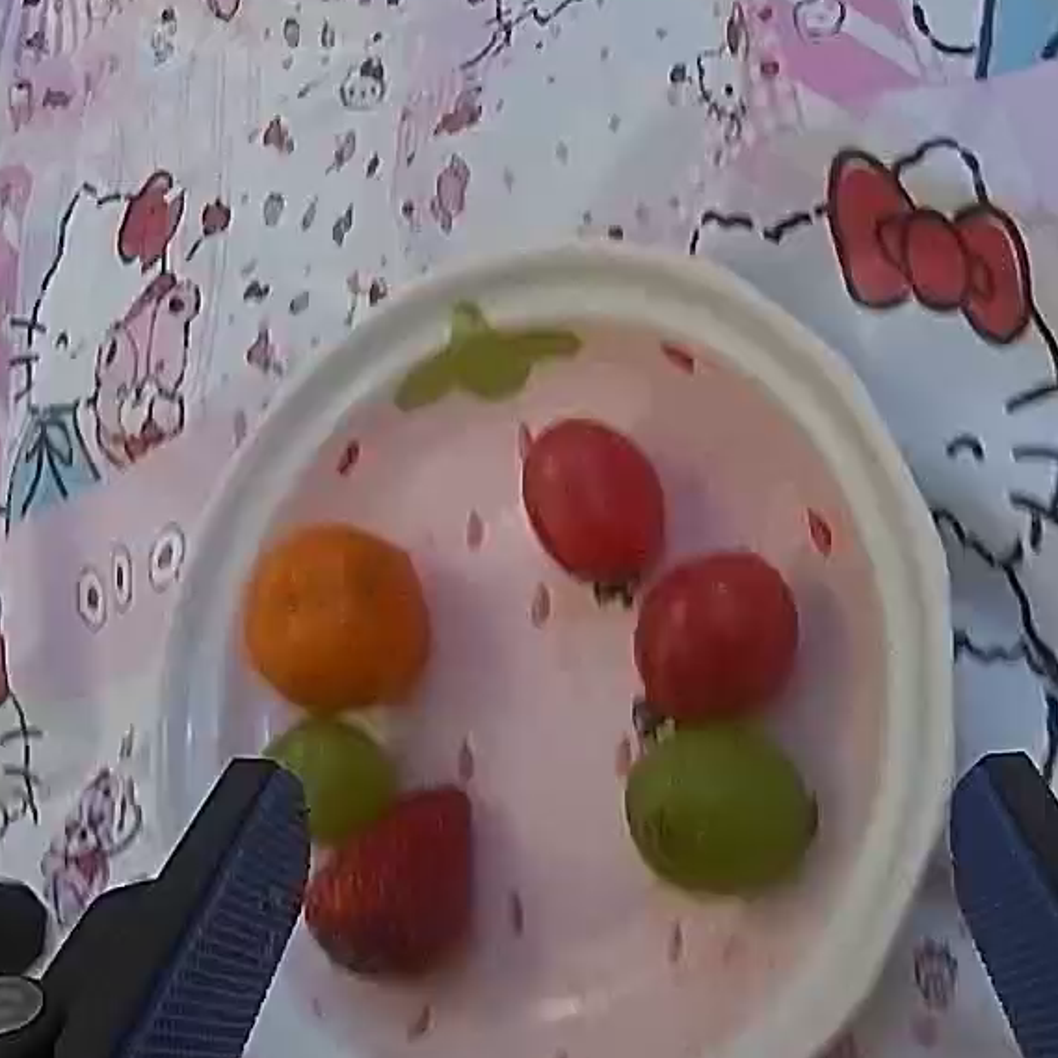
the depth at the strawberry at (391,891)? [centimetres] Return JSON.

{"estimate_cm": 22.1}

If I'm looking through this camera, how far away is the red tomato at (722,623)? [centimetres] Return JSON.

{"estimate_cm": 20.5}

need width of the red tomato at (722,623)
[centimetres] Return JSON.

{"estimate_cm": 3.1}

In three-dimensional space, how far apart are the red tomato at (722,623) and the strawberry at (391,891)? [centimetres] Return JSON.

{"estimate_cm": 8.9}

